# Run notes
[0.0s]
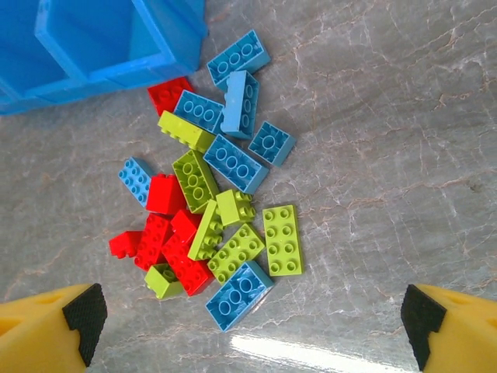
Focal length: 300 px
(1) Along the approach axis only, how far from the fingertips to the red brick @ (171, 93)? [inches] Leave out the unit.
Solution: 12.0
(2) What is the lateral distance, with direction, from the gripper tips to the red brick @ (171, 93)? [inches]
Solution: 3.8 to the left
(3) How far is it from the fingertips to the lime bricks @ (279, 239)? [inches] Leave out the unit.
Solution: 7.7
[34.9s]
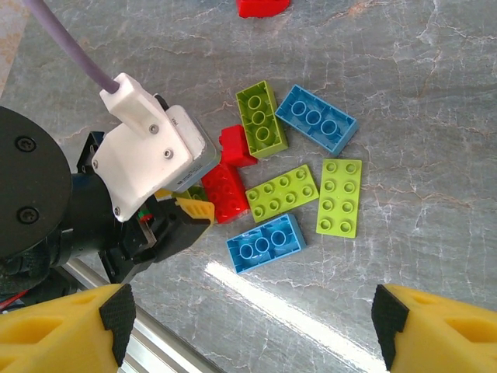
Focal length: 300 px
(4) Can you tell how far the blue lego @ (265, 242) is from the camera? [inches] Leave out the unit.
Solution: 10.6
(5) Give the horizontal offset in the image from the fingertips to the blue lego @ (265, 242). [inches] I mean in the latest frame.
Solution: 0.5 to the right
